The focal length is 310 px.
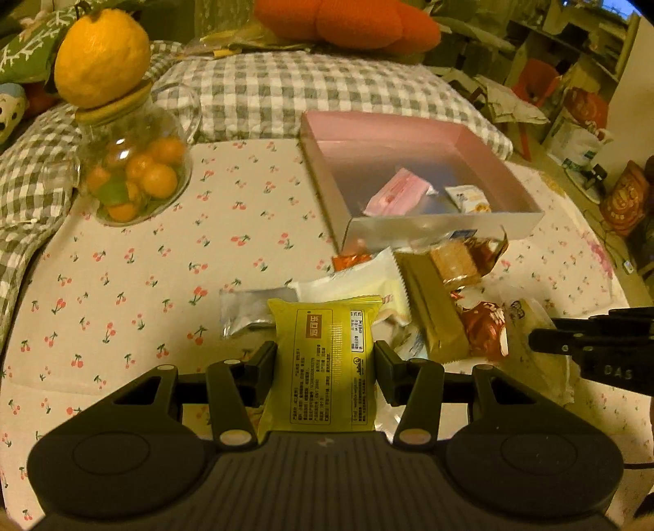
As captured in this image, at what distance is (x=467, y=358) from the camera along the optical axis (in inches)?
8.50

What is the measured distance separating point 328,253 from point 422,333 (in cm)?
11.1

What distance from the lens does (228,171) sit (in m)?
0.32

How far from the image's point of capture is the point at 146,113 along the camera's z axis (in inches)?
8.93

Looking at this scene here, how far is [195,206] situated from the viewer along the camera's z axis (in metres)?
0.29

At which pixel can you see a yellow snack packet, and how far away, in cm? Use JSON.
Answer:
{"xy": [324, 367], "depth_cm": 13.5}

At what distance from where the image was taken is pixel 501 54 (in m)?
1.47

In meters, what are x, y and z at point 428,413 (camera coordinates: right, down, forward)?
(0.026, 0.035, 0.069)

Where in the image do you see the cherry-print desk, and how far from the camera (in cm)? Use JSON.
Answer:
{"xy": [134, 286], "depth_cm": 22.9}

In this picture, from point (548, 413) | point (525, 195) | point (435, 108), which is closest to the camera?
point (548, 413)

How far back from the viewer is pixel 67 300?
0.684ft

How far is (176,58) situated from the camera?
407mm

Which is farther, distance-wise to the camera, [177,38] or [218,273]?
[177,38]

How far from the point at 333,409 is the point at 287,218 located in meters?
0.20

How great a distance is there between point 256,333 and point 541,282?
0.996 feet

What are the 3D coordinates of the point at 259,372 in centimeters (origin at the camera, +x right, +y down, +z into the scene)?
(-2.5, 3.6, 11.1)

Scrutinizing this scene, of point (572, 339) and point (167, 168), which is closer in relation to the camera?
point (572, 339)

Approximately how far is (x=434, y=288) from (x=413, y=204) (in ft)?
0.31

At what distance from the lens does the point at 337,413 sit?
0.12 meters
